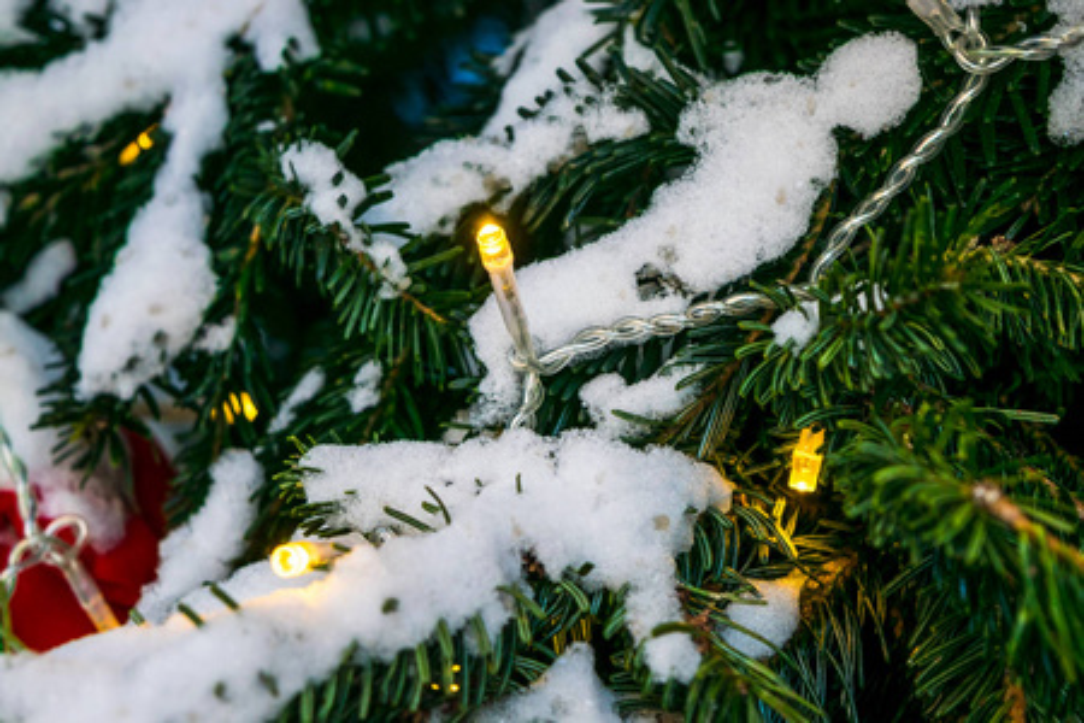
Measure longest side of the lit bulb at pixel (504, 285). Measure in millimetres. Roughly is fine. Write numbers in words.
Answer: Thirty-one millimetres.
